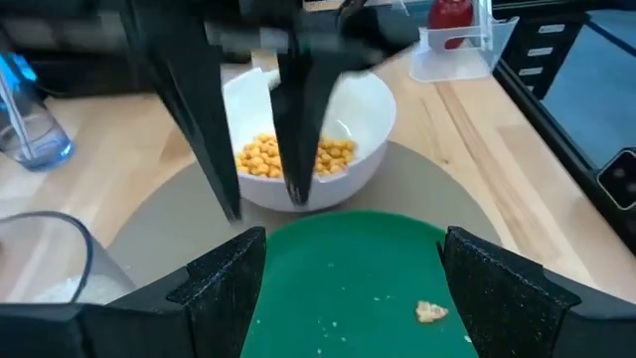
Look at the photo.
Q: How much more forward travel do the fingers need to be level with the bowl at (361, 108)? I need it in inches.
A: 10.1
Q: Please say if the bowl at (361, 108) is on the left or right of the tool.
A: right
